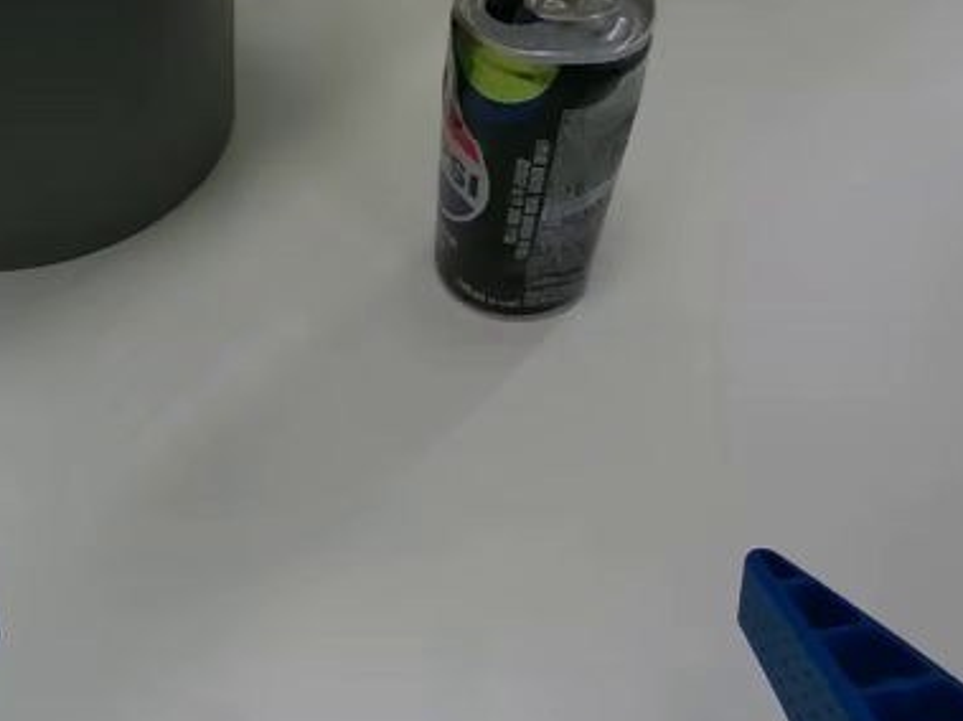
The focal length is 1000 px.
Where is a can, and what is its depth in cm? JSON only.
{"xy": [545, 79], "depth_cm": 24.7}
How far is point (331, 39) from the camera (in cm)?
41.3
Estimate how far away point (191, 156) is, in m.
0.346
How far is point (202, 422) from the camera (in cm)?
29.9
